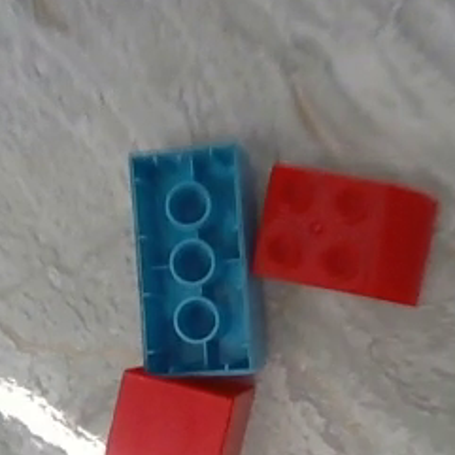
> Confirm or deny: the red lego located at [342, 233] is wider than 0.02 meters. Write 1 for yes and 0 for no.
1
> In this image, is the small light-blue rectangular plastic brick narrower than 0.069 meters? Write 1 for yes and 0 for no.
1
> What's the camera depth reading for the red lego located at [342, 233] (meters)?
About 0.202 meters
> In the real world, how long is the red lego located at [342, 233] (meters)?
About 0.049 meters
